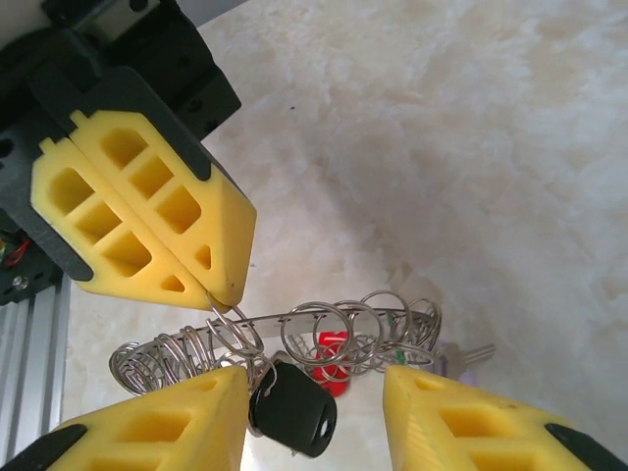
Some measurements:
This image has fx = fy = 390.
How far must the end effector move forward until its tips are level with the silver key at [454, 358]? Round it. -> Close to 10 cm.
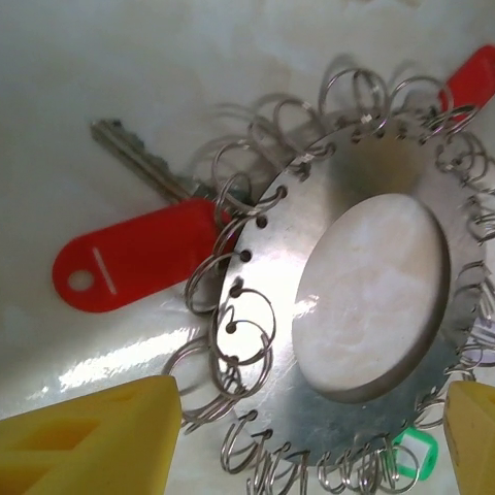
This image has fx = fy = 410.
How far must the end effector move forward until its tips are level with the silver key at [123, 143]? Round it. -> Close to 4 cm.
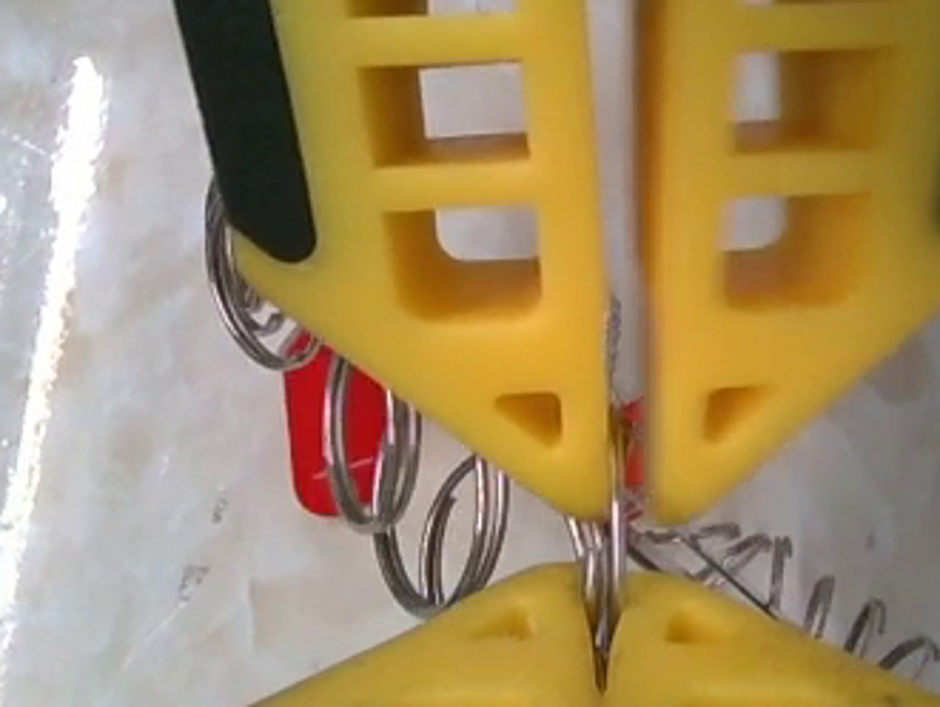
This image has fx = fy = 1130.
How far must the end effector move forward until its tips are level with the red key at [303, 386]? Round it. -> Close to 14 cm.
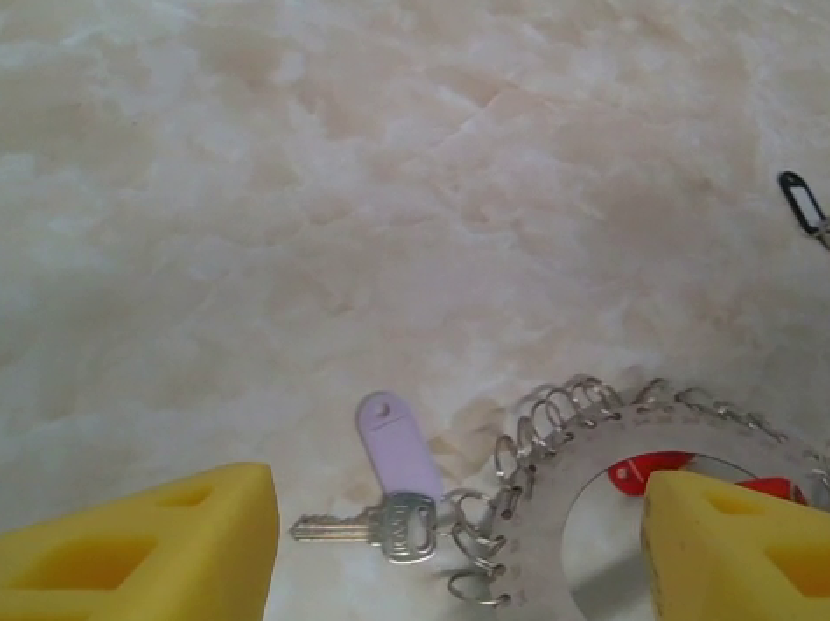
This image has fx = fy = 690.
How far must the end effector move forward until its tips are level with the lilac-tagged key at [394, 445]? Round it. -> Close to 14 cm.
